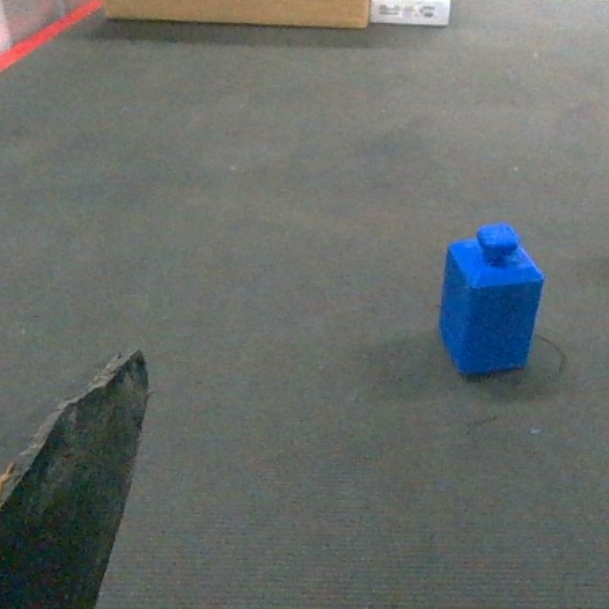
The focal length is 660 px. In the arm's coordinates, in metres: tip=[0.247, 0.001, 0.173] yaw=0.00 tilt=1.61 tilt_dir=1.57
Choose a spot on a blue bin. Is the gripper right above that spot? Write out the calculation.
Blue bin: pixel (492, 279)
Where the gripper would land: below the picture
Offset right in the picture ≈ 0.071 m
Offset up in the picture ≈ 0.242 m
Picture right, in the arm's axes = (cos(yaw), sin(yaw)) = (cos(0.00), sin(0.00)) = (1.000, 0.000)
Picture up, in the arm's axes = (-sin(yaw), cos(yaw)) = (0.000, 1.000)
Move = offset right * picture right + offset up * picture up = 0.071 * (1.000, 0.000) + 0.242 * (0.000, 1.000) = (0.071, 0.242) m
Goal = tip + move = (0.247, 0.001) + (0.071, 0.242) = (0.318, 0.243) m
Length of the move = sqrt(0.071^2 + 0.242^2) = 0.252 m
Lined up (within 0.02 m)? 0.252 >= 0.02, so no
